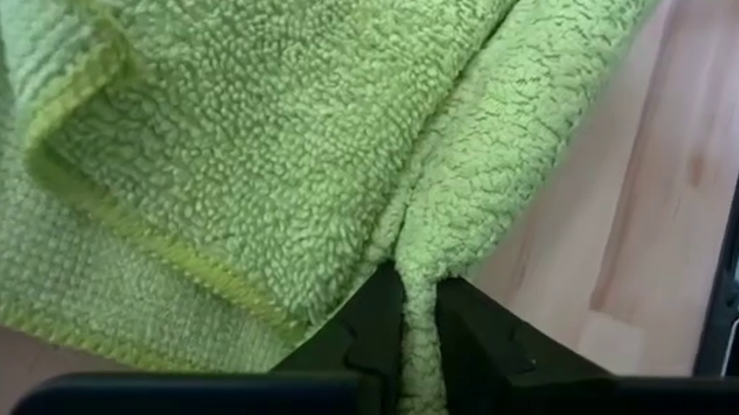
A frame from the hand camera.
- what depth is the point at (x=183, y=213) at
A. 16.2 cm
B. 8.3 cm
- B
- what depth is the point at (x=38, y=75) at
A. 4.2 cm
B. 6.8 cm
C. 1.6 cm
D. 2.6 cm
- B
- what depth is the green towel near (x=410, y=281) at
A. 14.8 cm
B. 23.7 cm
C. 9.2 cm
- C
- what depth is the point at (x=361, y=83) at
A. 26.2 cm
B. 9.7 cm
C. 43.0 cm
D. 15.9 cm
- B
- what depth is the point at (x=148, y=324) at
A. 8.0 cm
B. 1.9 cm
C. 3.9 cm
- A
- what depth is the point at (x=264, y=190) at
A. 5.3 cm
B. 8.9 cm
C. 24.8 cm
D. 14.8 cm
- B
